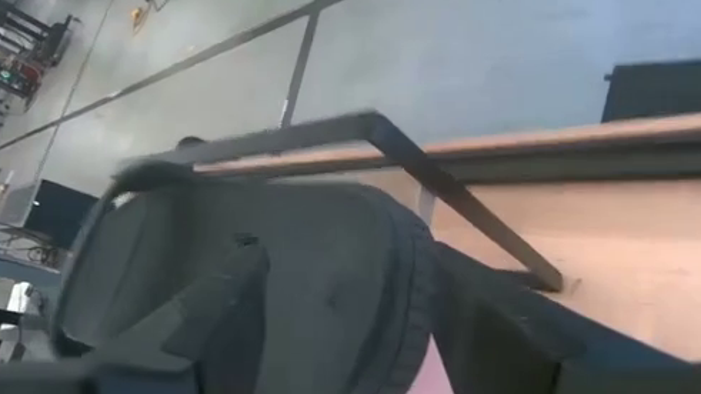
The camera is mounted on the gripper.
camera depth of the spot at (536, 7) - 140.2 centimetres.
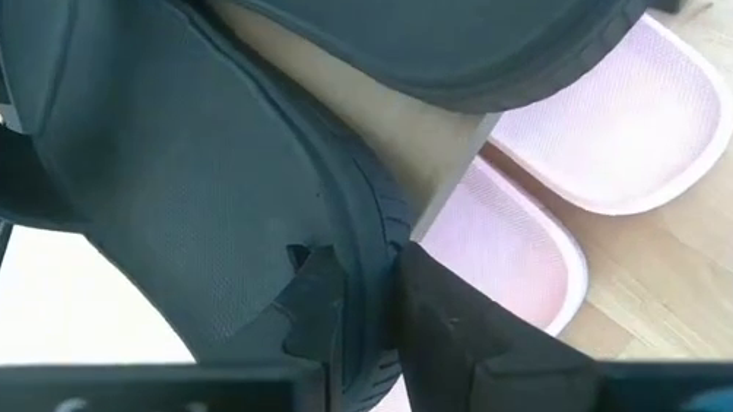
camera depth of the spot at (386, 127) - 12.2 centimetres.
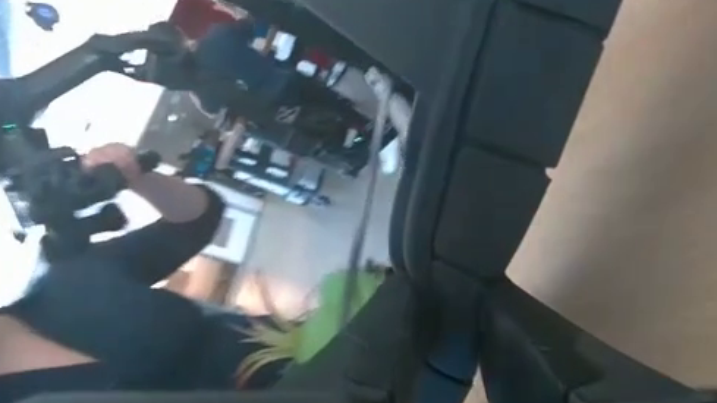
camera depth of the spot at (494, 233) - 9.5 centimetres.
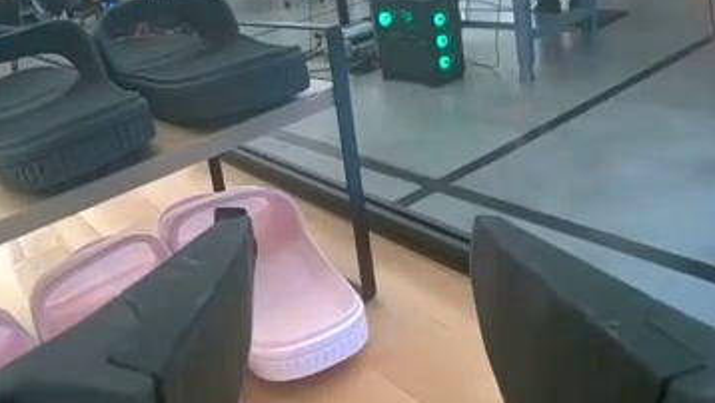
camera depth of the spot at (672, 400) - 6.3 centimetres.
